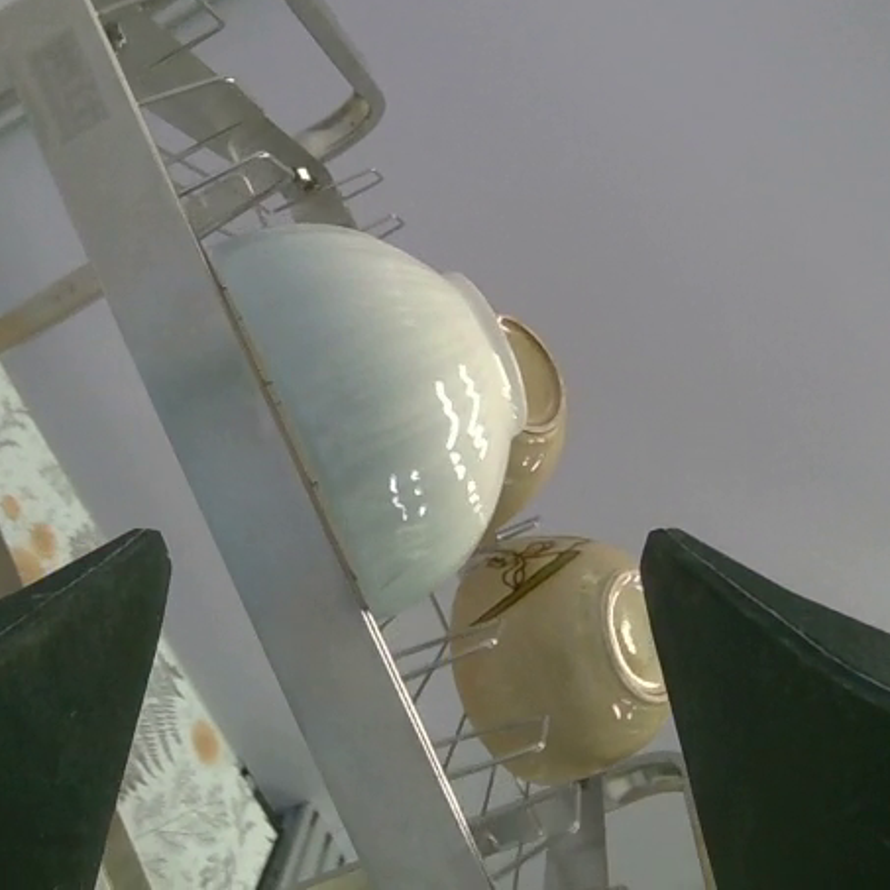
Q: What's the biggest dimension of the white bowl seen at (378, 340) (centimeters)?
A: That's around 9.4 cm.
